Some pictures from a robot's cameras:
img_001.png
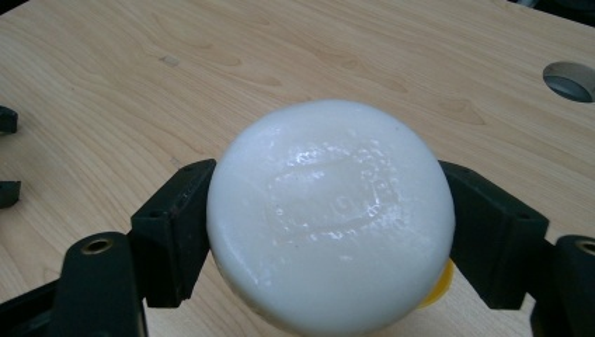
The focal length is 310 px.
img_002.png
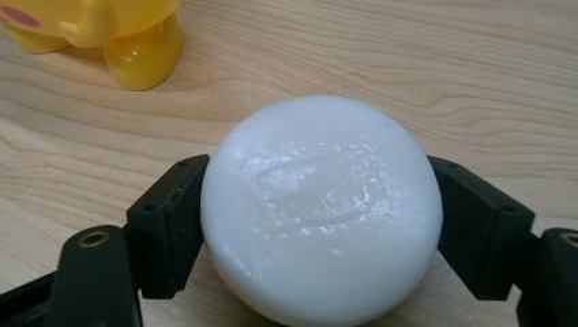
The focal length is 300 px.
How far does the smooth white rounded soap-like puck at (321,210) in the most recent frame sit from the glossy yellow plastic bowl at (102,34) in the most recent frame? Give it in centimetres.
Close to 9.7cm.
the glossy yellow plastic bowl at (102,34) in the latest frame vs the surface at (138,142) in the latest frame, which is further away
The surface at (138,142) in the latest frame, it's more distant.
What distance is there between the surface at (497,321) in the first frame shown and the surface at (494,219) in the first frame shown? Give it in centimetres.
I'd say 14.5cm.
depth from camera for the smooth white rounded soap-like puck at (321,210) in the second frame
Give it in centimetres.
I'd estimate 6.9cm.
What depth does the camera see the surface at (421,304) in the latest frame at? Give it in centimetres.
It's 9.7cm away.
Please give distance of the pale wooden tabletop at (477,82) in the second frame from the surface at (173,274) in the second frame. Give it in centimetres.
Just about 14.7cm.
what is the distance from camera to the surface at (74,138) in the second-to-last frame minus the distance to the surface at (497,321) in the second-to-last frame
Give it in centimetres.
Close to 8.4cm.
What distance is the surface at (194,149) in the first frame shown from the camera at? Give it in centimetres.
Its depth is about 24.5cm.
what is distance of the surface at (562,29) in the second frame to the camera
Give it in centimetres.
15.1cm, roughly.
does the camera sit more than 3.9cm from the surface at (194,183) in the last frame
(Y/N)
Y
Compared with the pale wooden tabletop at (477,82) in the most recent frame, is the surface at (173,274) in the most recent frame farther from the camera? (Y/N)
N
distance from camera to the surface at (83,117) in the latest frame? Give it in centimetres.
13.0cm from the camera.
